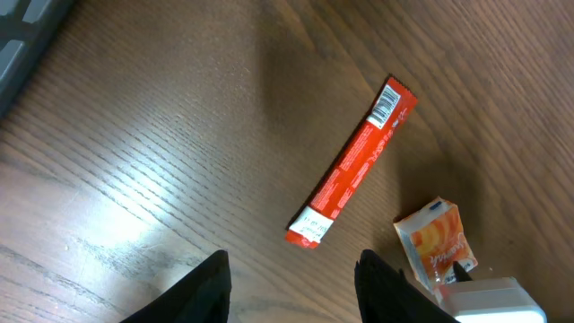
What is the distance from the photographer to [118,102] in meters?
0.200

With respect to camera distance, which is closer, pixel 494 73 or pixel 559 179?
pixel 494 73

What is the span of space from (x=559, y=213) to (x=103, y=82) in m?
0.445

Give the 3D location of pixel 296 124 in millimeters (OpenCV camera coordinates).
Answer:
(6, -29, 229)

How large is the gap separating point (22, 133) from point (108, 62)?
0.243ft

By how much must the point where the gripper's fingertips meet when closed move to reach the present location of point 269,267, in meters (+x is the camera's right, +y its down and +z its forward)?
(-0.016, 0.059, 0.158)

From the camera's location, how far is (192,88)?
207 millimetres

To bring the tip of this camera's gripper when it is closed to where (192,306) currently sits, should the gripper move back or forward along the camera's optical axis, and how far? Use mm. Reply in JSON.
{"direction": "back", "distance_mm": 24}

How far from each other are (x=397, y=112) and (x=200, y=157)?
15.9cm

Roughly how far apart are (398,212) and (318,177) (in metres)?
0.087

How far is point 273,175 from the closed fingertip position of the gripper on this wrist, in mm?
142

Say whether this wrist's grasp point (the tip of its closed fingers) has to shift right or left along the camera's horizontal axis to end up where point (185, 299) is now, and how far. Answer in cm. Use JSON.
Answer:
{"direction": "left", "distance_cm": 2.3}

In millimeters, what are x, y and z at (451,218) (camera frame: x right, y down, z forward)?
(135, 47, 242)

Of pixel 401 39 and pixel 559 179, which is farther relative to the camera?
pixel 559 179

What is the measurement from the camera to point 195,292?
0.238ft

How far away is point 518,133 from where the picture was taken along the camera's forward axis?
27.6cm

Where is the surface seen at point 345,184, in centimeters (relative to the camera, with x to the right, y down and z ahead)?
(4.6, 1.9, 23.8)

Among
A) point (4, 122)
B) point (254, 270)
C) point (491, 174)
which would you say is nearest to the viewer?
point (4, 122)

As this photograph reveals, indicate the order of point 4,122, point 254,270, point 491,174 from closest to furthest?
1. point 4,122
2. point 254,270
3. point 491,174

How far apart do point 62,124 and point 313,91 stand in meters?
0.178

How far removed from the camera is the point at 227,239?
0.785ft

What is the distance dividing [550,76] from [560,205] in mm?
139

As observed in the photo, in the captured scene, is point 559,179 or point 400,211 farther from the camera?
point 559,179

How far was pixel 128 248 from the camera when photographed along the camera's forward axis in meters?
0.225

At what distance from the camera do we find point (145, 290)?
23.5cm

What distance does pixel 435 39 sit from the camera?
0.776 ft

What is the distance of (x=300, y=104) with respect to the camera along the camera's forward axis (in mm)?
226
